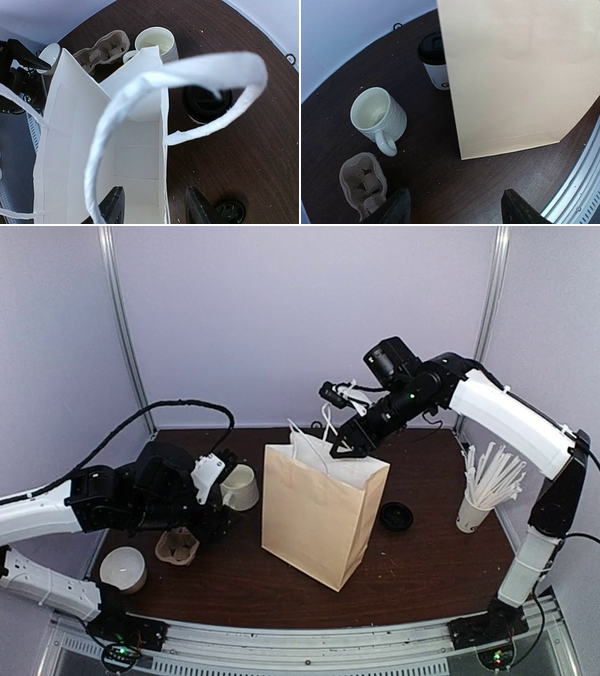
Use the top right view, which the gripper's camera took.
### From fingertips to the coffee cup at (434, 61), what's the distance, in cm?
23.4 cm.

